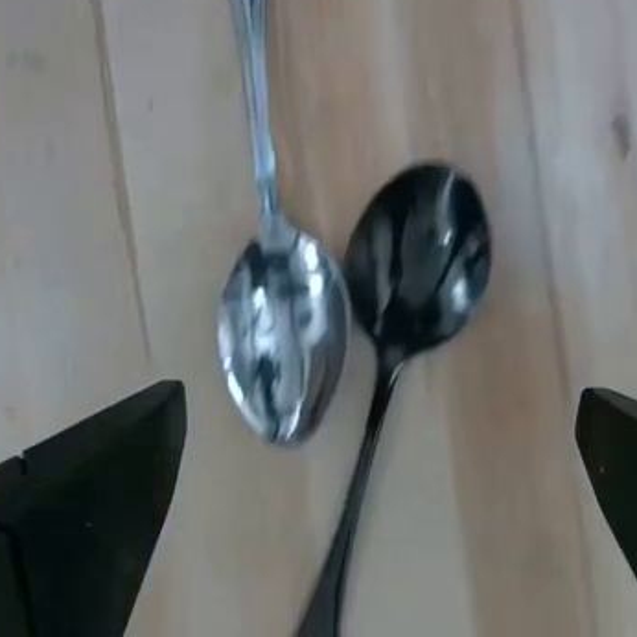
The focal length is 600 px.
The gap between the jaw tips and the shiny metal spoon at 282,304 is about 0.061m.
